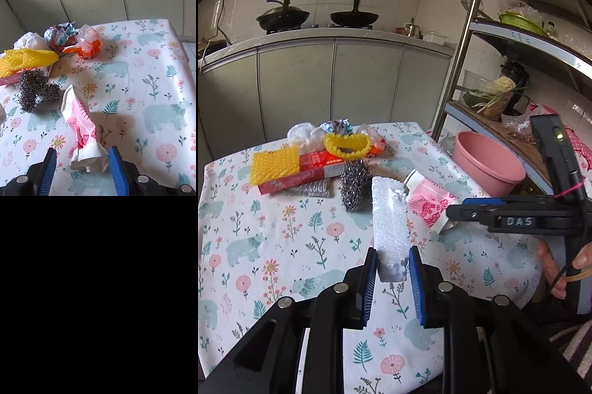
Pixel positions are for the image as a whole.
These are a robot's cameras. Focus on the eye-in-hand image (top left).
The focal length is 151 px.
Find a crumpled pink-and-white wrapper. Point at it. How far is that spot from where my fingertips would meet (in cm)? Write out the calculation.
Where the fingertips would meet: at (83, 153), depth ≈ 12.9 cm
Crumpled pink-and-white wrapper: at (82, 126), depth ≈ 15.0 cm
Forward = object depth - fingertip depth = 15.0 - 12.9 = 2.1 cm
Right of the fingertips ≈ -0.1 cm
Down from the fingertips ≈ -2.2 cm
Total distance = sqrt(forward^2 + right^2 + down^2) = sqrt(2.1^2 + (-0.1)^2 + (-2.2)^2) = 3.0 cm
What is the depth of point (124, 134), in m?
0.169
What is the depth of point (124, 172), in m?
0.084
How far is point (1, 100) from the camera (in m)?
0.290
